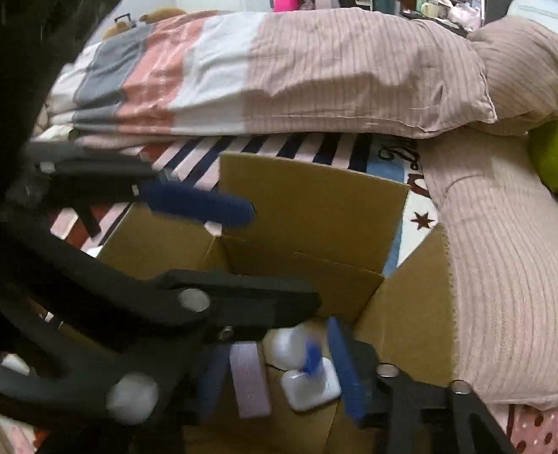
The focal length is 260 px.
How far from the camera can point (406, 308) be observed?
13.2 centimetres

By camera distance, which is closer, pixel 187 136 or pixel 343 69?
pixel 343 69

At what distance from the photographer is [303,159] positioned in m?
0.454

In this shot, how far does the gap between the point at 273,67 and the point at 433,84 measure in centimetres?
26.8

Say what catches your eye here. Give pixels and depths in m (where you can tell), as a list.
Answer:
- pink pillow [509,261]
- pink duvet [319,70]: 0.370 m

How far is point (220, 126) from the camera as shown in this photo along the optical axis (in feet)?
1.543

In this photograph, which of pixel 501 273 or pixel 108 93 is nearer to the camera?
pixel 501 273

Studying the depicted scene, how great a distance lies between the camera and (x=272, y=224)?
19.0cm

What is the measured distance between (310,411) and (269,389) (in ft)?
0.146

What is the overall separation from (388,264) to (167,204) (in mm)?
272

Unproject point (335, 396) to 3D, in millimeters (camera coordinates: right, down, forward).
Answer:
(51, 148, 192)

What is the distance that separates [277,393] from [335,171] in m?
0.197

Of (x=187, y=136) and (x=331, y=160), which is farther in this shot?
(x=187, y=136)

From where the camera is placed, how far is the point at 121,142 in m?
0.526

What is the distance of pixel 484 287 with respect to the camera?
0.203 metres

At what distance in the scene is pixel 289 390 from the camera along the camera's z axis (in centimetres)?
20.1

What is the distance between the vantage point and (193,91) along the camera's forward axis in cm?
45.1

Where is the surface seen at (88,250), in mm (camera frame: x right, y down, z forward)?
(-309, 29, 341)
